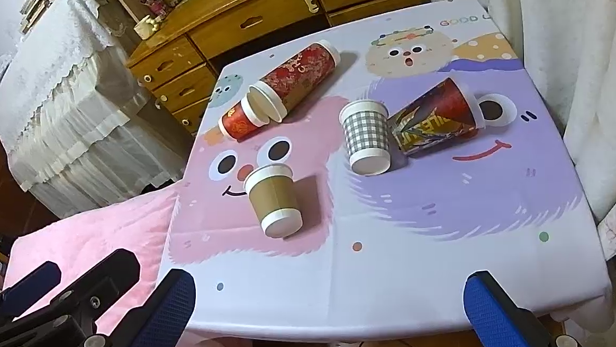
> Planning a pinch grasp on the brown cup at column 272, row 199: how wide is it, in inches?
2.6 inches.
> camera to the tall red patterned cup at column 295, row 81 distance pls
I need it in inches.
22.5 inches.
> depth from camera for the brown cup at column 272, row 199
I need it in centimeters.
44.0 centimeters.
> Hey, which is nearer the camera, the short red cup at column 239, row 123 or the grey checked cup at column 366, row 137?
The grey checked cup.
